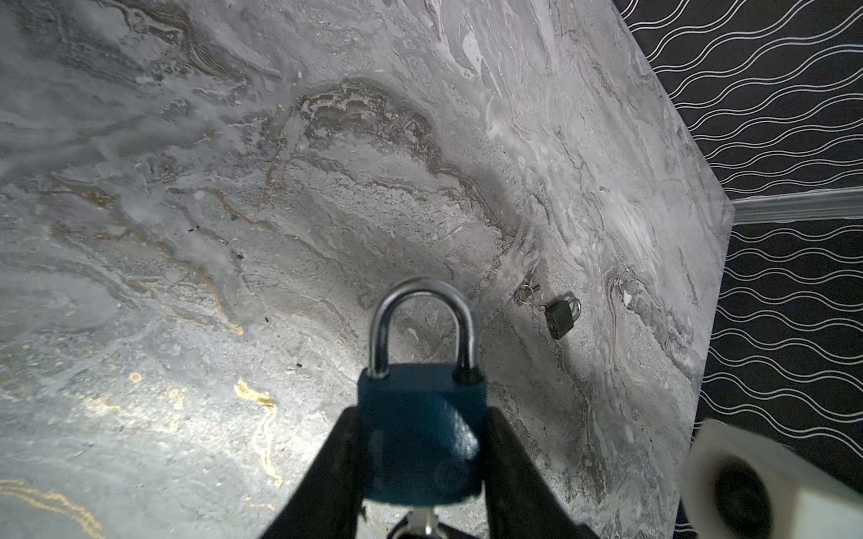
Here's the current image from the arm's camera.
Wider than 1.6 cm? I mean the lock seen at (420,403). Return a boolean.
True
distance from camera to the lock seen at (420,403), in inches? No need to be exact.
3
